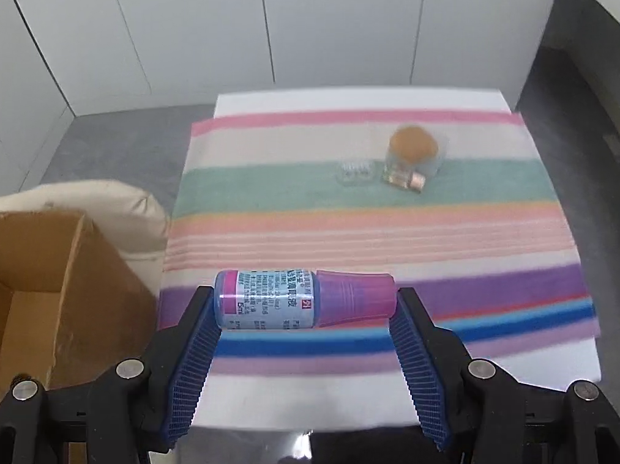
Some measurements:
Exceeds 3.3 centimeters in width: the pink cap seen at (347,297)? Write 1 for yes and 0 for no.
0
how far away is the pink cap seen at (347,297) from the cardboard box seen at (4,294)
About 62.8 centimeters.
